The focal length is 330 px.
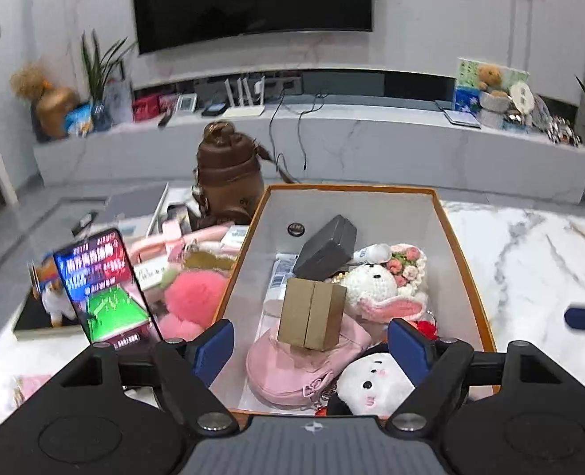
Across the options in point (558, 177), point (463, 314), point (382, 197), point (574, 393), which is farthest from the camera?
point (558, 177)

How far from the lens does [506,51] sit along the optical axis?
3.799ft

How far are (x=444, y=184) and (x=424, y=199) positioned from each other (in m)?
1.16

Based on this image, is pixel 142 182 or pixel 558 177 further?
pixel 142 182

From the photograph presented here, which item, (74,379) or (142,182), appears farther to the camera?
(142,182)

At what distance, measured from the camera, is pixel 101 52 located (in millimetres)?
1518

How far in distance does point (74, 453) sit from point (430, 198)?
1.361 ft

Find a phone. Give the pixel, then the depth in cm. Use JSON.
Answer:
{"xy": [103, 287], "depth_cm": 27.1}

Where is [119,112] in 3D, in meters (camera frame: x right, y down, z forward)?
(-1.039, -0.745, 1.683)

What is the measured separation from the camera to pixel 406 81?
141.7 centimetres

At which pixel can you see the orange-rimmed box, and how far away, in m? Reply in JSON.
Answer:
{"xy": [444, 268], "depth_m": 0.329}

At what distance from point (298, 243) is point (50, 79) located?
2358mm

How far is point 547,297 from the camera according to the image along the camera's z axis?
1.178 feet

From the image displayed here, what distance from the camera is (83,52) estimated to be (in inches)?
52.69

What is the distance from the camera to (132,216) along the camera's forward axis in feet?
1.91

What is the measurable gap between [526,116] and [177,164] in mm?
1757

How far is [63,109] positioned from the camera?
1.61m

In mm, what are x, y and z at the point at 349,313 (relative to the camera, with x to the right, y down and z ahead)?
(57, 75, 320)

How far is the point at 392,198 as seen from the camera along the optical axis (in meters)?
0.40
